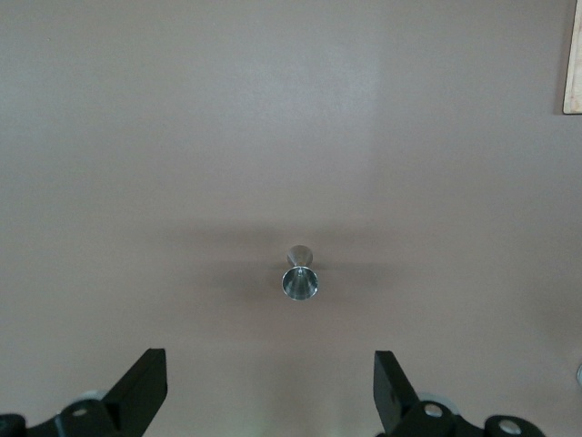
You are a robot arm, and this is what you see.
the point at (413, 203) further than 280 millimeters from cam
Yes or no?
yes
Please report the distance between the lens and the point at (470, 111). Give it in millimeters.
528 millimeters
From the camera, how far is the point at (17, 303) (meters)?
0.588 meters
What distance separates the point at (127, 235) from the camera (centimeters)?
56.5 centimeters
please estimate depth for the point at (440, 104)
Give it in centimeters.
52.6 centimeters
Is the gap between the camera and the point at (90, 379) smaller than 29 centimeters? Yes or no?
no
